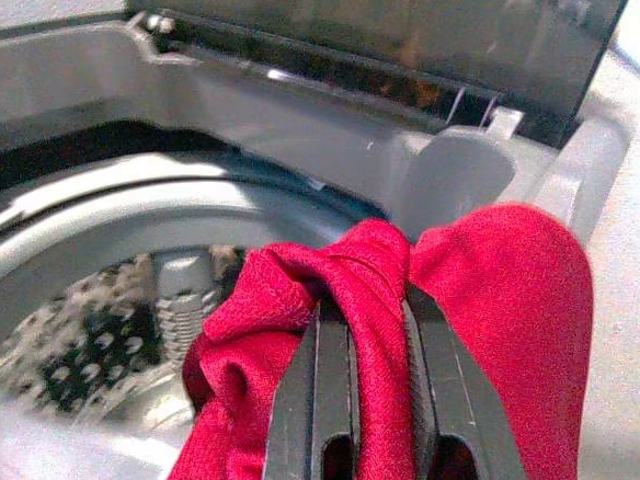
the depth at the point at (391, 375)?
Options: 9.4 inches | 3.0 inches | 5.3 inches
3.0 inches

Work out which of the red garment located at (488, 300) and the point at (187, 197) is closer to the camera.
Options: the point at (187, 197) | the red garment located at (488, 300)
the red garment located at (488, 300)

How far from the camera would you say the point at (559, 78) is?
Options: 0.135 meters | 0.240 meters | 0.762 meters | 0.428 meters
0.240 meters

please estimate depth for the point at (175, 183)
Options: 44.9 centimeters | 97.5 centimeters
44.9 centimeters

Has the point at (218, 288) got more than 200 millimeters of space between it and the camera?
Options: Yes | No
Yes

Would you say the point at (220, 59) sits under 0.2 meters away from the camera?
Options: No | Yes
No

